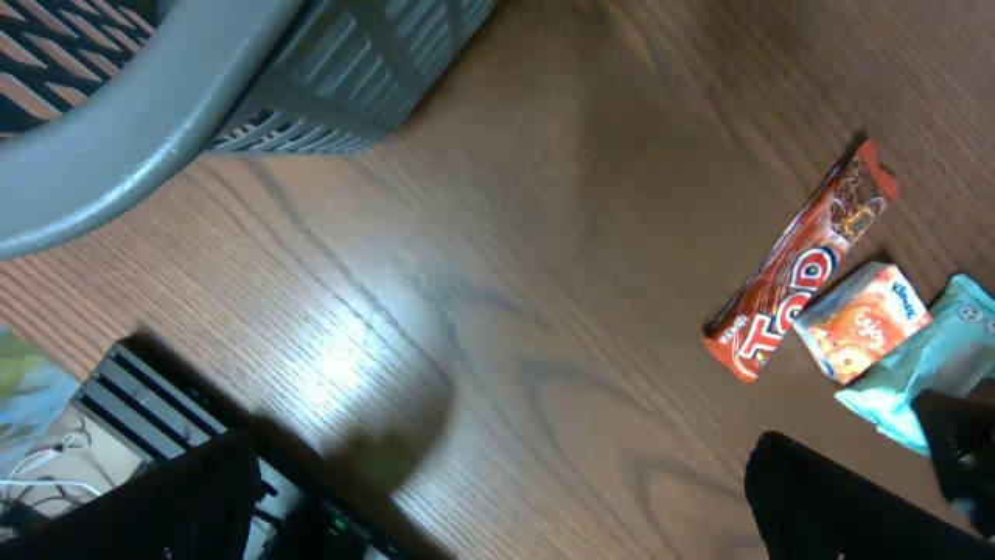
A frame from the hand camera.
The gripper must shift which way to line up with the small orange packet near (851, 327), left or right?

Right

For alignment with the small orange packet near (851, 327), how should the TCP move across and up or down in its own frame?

23.4 centimeters right and 10.3 centimeters down

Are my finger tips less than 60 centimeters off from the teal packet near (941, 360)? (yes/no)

Yes

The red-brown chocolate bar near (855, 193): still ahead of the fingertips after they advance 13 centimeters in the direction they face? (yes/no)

Yes

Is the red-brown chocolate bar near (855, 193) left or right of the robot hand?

Right

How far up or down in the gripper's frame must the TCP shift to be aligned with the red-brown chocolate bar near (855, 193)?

2.3 centimeters down

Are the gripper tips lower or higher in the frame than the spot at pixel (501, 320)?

Lower

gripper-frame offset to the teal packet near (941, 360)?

29.3 centimeters right, 12.2 centimeters down and 20.6 centimeters forward

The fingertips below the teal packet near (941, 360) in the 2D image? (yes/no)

Yes

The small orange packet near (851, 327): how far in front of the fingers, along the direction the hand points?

21.7 centimeters

